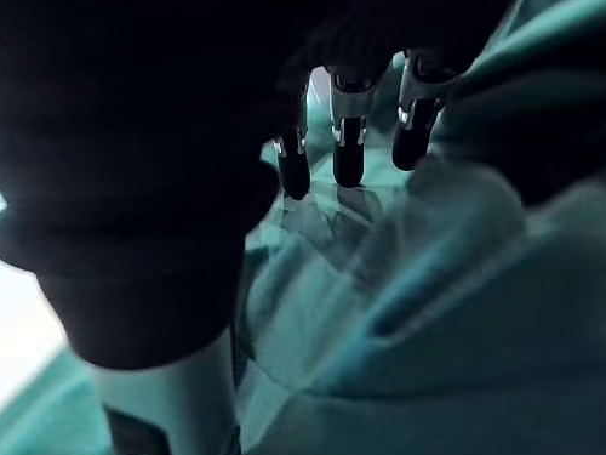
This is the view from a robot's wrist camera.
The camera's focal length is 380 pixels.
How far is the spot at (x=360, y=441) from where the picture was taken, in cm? 9.7 centimetres
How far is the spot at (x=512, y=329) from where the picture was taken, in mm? 111 millimetres
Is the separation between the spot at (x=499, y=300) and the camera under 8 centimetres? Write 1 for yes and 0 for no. 0
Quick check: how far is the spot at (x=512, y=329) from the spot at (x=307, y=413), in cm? 6.1 centimetres
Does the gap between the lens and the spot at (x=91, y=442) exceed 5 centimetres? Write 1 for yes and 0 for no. 1
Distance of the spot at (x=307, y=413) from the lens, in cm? 10.6 centimetres
